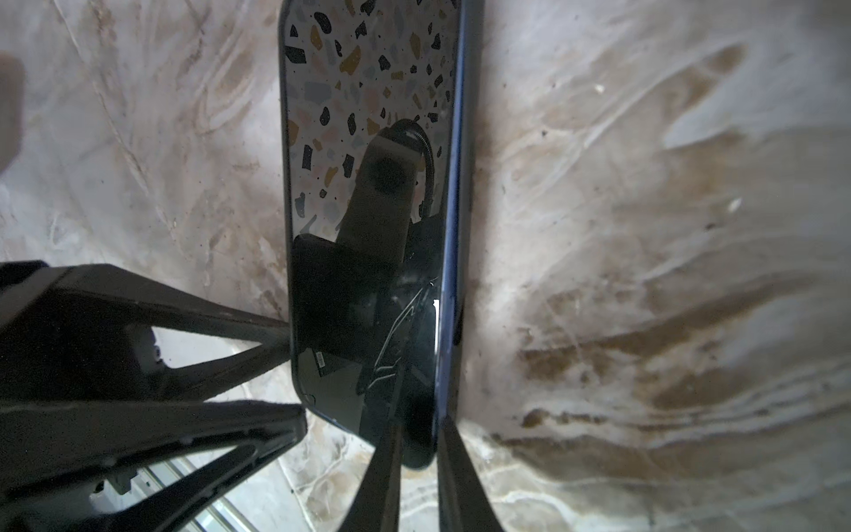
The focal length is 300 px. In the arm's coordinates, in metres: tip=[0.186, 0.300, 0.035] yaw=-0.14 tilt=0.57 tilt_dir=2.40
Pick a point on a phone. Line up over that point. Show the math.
Phone: at (379, 61)
Going straight down, the gripper lands at: (425, 421)
Gap right in the image ~ -0.015 m
Gap up in the image ~ 0.107 m
Image right, in the arm's axes = (cos(yaw), sin(yaw)) = (cos(-0.14), sin(-0.14)) = (0.990, -0.140)
Image up, in the arm's axes = (-sin(yaw), cos(yaw)) = (0.140, 0.990)
Move = gap right * image right + gap up * image up = -0.015 * (0.990, -0.140) + 0.107 * (0.140, 0.990) = (0.000, 0.108) m
New position = tip + move = (0.186, 0.300) + (0.000, 0.108) = (0.186, 0.408) m
Distance to move = sqrt(0.000**2 + 0.108**2) = 0.108 m
Lined up already (within 0.02 m)? 0.108 >= 0.02, so no
